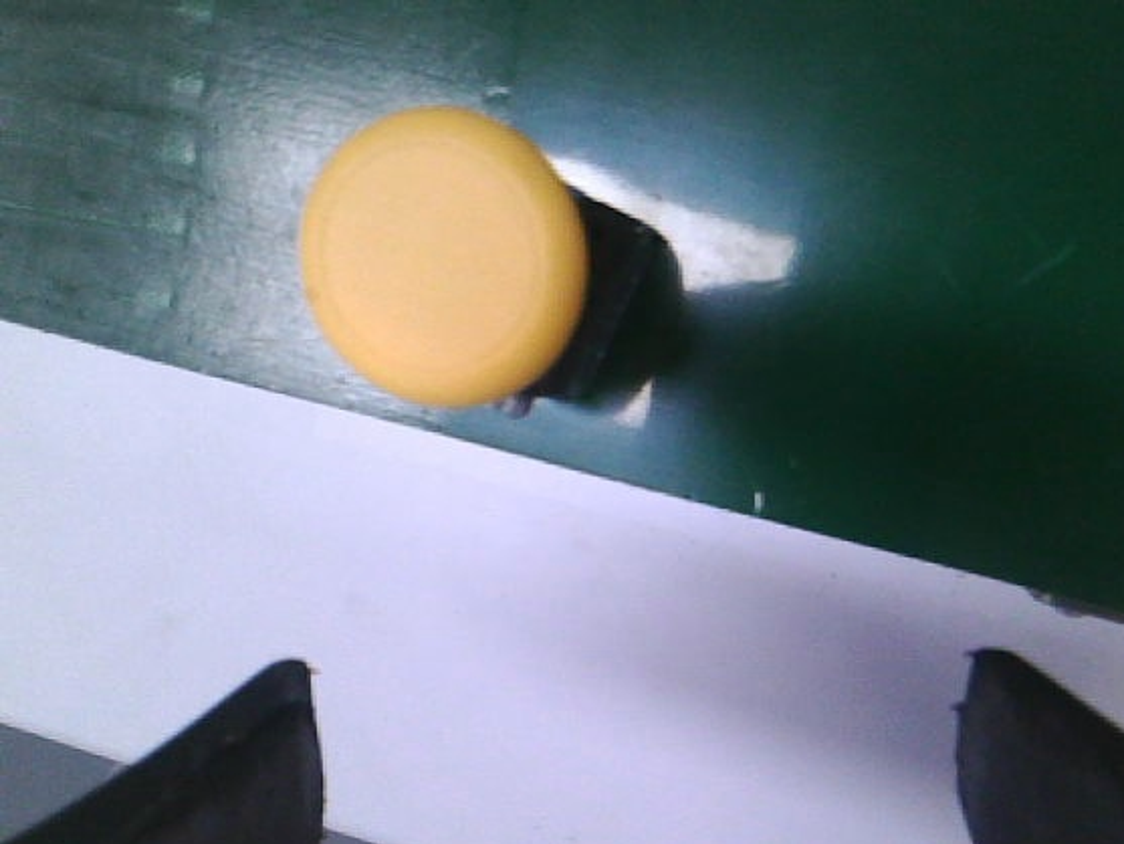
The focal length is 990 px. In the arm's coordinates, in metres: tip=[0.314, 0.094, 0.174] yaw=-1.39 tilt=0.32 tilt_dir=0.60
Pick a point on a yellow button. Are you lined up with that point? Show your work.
Yellow button: pixel (440, 227)
Where the gripper would land: (737, 534)
Error right in the picture ~ -0.023 m
Error up in the picture ~ 0.059 m
Picture right, in the arm's axes = (cos(yaw), sin(yaw)) = (cos(-1.39), sin(-1.39)) = (0.180, -0.984)
Picture up, in the arm's axes = (-sin(yaw), cos(yaw)) = (0.984, 0.180)
Move = error right * picture right + error up * picture up = -0.023 * (0.180, -0.984) + 0.059 * (0.984, 0.180) = (0.054, 0.033) m
Goal = tip + move = (0.314, 0.094) + (0.054, 0.033) = (0.368, 0.127) m
Distance to move = sqrt(0.054**2 + 0.033**2) = 0.063 m
Lined up (within 0.02 m)? 0.063 >= 0.02, so no
